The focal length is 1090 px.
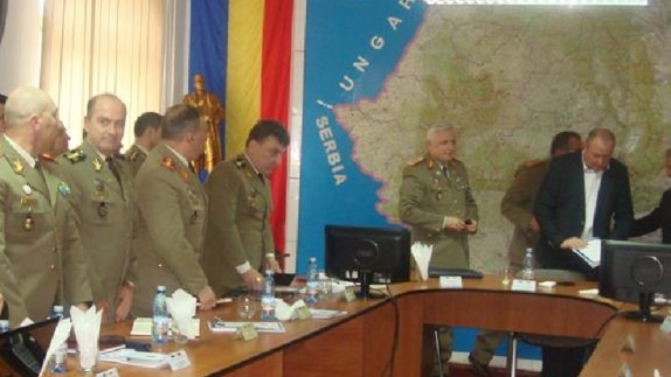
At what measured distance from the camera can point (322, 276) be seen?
545 cm

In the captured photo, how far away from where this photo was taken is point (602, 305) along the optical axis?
544 centimetres

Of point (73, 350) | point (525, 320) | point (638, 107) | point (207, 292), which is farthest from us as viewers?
point (638, 107)

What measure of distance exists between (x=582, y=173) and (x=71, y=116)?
3049 millimetres

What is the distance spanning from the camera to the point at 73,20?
259 inches

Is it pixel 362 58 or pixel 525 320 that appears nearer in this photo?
pixel 525 320

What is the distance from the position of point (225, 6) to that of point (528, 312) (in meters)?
3.55

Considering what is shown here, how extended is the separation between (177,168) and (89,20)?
249cm

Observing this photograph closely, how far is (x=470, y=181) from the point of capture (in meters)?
7.47

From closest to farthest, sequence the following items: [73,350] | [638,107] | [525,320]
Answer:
1. [73,350]
2. [525,320]
3. [638,107]

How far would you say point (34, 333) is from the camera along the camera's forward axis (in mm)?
2666

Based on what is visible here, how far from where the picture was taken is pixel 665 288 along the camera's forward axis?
4807 mm

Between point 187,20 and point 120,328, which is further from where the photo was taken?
point 187,20

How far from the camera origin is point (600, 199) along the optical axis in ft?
20.6

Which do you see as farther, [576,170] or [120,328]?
[576,170]

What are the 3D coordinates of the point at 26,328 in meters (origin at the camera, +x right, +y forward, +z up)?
(-0.76, 2.61, -0.34)

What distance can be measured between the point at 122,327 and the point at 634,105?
14.3 ft

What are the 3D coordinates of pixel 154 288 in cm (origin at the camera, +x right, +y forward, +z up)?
(-80, 475, -44)

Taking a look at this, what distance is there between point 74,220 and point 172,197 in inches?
23.0

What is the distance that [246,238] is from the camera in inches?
223

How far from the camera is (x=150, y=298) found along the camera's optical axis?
4.78 m

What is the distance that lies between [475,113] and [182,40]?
7.32 ft

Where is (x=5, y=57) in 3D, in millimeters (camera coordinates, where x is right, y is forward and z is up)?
(-1842, 5976, 732)
